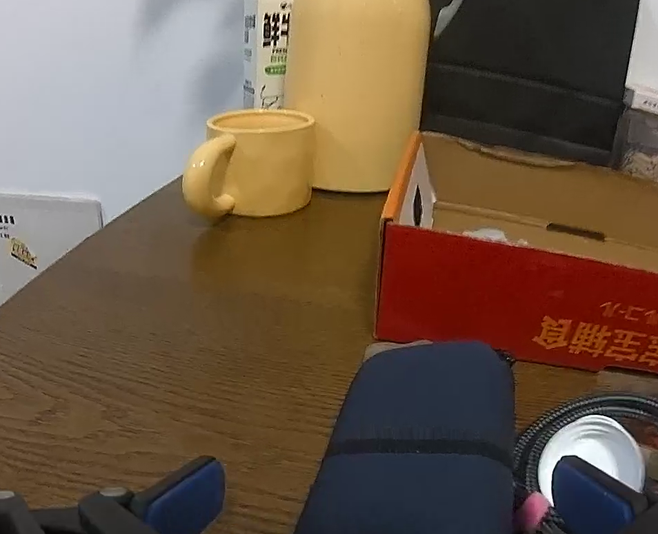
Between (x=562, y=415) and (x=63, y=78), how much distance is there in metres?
0.97

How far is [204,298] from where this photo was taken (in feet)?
1.05

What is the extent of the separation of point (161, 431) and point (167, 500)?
0.409ft

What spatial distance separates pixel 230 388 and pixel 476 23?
0.50m

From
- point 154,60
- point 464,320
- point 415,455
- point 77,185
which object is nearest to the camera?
point 415,455

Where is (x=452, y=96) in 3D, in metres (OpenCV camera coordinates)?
(0.141, -0.206, 0.576)

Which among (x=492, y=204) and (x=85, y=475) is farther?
(x=492, y=204)

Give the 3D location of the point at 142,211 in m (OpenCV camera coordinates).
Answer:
(-0.171, -0.054, 0.451)

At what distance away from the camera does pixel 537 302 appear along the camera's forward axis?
0.25m

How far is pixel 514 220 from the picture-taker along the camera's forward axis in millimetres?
458

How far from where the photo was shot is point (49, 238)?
3.250 feet

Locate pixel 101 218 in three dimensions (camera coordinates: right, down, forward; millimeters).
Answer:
(-443, -104, 934)

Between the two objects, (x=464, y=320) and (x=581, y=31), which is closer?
(x=464, y=320)

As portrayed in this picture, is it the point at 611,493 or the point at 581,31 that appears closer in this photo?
the point at 611,493

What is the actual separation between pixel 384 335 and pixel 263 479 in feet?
0.37

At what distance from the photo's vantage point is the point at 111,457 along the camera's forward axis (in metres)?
0.20

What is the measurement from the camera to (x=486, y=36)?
53.9cm

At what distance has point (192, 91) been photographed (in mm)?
782

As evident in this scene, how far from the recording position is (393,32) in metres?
0.44

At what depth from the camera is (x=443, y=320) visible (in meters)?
0.27

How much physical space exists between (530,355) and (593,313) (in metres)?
0.04

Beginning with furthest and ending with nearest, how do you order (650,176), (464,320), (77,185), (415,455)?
(77,185) → (650,176) → (464,320) → (415,455)

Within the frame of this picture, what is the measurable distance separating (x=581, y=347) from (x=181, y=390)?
0.21 m
